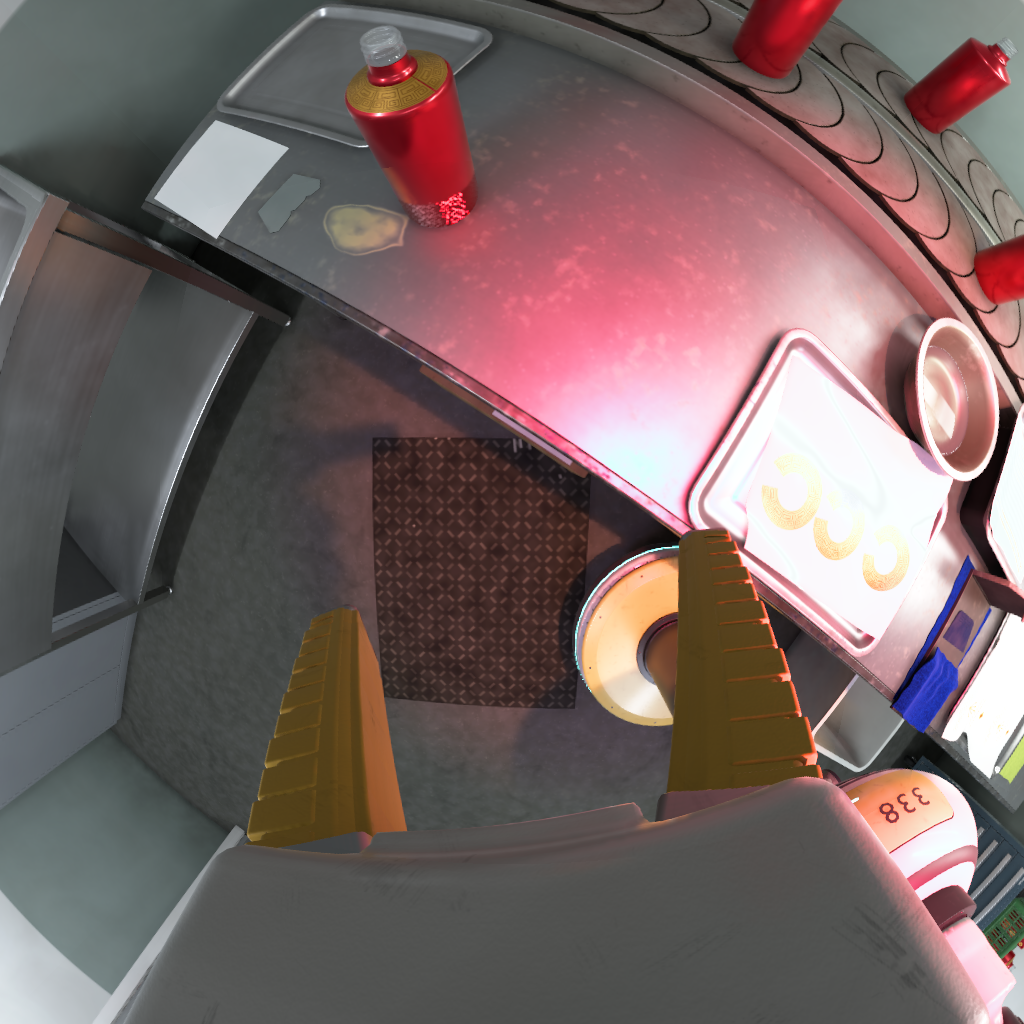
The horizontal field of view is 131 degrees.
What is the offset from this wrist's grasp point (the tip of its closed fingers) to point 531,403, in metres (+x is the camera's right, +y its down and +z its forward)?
(0.015, -0.140, 0.261)

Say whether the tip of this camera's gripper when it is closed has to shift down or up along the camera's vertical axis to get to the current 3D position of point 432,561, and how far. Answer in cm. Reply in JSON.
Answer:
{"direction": "down", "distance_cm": 10.3}

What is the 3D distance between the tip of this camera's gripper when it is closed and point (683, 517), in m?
0.321

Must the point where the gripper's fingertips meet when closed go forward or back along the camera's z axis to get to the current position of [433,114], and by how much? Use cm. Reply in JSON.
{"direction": "forward", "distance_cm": 6.3}

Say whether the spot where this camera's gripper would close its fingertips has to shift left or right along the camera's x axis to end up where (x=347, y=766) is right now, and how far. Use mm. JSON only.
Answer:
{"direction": "left", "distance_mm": 36}

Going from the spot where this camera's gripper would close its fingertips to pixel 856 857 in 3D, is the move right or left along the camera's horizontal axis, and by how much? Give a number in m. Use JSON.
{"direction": "right", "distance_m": 0.029}

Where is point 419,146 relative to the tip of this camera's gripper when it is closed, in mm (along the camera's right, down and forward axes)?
(-74, -314, 93)

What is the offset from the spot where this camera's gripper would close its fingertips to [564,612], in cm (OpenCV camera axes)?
(14.4, 24.8, 107.1)

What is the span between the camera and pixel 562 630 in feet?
4.079

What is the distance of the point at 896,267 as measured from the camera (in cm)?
36.5

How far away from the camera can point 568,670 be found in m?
1.260

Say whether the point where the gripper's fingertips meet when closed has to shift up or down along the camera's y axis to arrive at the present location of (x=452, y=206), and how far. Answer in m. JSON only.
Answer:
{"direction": "up", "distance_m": 0.332}

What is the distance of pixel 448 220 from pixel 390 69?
0.201m

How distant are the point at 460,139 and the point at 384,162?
2.58 inches

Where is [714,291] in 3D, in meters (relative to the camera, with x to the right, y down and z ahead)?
(0.214, -0.233, 0.401)

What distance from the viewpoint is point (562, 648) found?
4.104 feet

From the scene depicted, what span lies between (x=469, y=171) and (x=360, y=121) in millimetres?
134

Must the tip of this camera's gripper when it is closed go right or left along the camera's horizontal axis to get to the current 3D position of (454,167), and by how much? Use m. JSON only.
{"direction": "left", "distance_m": 0.053}

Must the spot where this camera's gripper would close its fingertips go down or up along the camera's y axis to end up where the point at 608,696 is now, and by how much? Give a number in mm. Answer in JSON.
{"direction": "down", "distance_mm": 403}

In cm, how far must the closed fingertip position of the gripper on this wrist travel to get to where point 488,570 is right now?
107.2
